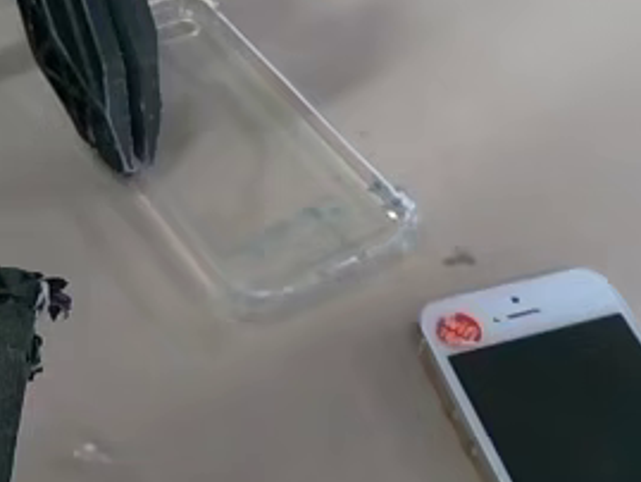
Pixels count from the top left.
Query: what depth is the spot at pixel (125, 332) at
A rough figure will do.
Result: Approximately 23cm.
Query: what depth is the spot at pixel (291, 84) at
A rough figure will do.
Result: Approximately 29cm.
Query: what depth is the spot at pixel (515, 344) at
A rough figure will do.
Result: Approximately 24cm.
